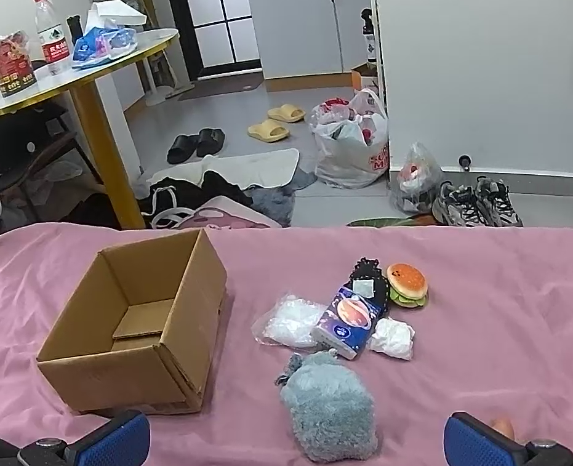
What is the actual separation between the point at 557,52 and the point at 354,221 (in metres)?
0.885

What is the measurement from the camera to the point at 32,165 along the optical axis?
4.391 feet

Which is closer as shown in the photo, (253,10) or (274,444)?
(274,444)

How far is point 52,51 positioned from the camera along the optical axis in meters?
0.947

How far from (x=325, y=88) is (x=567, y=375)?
8.039ft

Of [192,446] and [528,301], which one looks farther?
[528,301]

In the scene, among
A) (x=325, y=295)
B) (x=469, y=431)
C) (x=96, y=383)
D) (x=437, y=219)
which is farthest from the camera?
(x=437, y=219)

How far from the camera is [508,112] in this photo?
1.362 metres

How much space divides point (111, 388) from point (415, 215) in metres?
1.206

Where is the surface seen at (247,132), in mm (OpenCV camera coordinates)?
(-195, -506, 2250)

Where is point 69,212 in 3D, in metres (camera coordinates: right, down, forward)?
(-0.824, -0.102, 1.621)

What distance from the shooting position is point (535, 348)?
412mm

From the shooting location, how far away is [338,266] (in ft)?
1.909

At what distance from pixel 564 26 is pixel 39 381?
1569mm

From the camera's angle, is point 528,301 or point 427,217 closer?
point 528,301

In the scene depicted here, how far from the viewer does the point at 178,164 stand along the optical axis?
208.1 centimetres

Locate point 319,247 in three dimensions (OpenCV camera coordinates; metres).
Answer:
(0.045, 0.019, 0.621)

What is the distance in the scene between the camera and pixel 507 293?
0.482 m

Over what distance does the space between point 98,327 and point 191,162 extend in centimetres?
162.5

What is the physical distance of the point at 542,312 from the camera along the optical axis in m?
0.446

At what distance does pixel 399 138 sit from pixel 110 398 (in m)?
1.345

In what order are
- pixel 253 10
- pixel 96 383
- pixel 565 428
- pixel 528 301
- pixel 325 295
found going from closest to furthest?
pixel 565 428
pixel 96 383
pixel 528 301
pixel 325 295
pixel 253 10

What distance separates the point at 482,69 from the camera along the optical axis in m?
1.316
